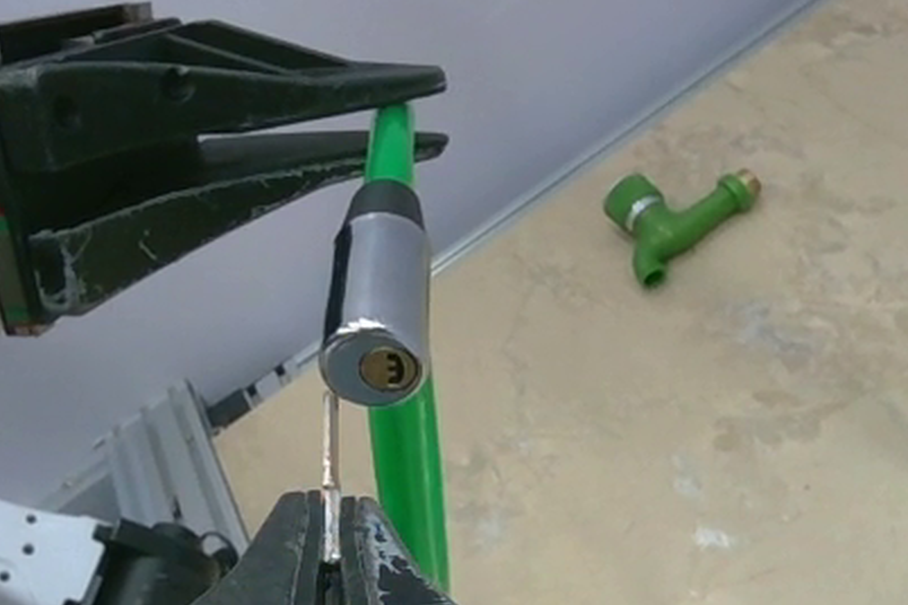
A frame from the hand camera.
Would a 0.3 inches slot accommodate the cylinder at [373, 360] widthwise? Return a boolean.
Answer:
False
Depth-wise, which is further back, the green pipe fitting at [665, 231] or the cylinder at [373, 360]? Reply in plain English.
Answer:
Probably the green pipe fitting.
